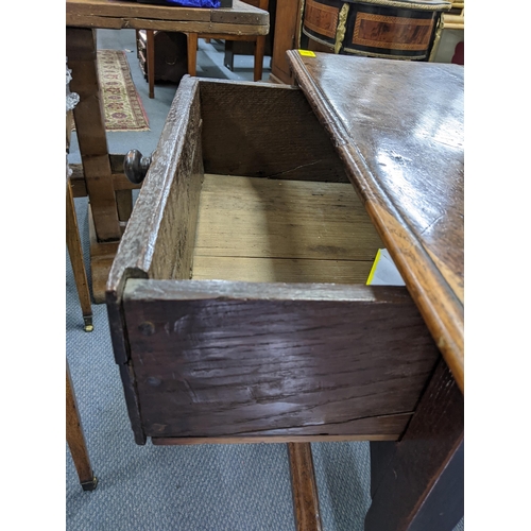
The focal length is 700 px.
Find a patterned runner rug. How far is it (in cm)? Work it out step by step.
Pixel: (120, 93)
Opposite edges: (106, 50), (131, 130)
Apparent size = √((131 − 106)² + (130 − 50)²) = 84 px
Physical size ≈ 46.3 cm
Distance from the camera = focal length × physical size / apparent size = 700 × 46.3 / 84 = 385.8 cm
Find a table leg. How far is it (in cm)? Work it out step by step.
Pixel: (91, 132)
Opposite edges: (76, 28), (108, 240)
Apparent size = √((108 − 76)² + (240 − 28)²) = 214 px
Physical size ≈ 56.2 cm
Distance from the camera = focal length × physical size / apparent size = 700 × 56.2 / 214 = 183.8 cm
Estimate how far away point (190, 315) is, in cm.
86.6
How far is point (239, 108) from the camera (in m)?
1.53
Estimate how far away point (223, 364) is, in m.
0.92
